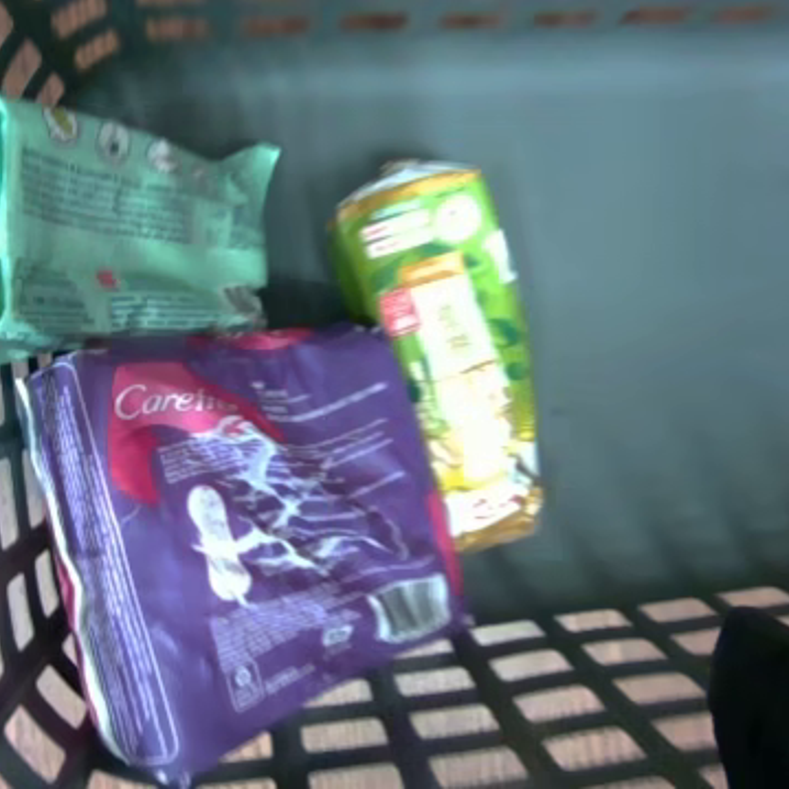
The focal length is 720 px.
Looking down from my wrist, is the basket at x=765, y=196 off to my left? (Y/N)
N
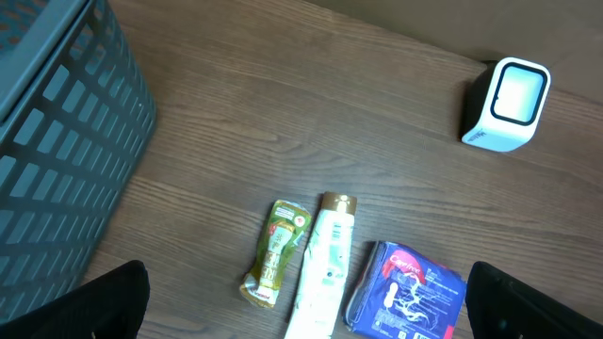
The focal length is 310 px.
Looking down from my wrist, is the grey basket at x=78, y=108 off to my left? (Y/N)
Y
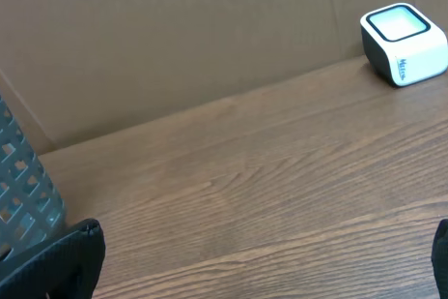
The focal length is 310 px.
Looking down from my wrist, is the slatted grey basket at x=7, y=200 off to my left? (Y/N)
Y
